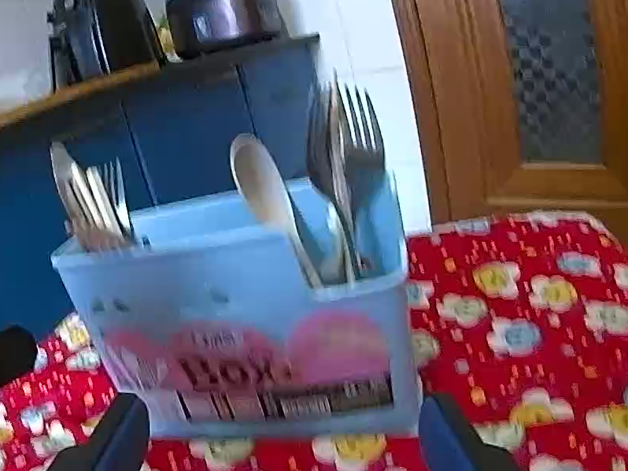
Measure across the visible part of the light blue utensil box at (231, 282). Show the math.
Real size ≈ 14.2 cm
Edges: (222, 194), (247, 435)
Apparent size = √((247 − 222)² + (435 − 194)²) = 242 px
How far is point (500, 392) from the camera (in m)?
0.269
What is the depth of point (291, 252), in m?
0.213
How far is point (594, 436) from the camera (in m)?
0.199
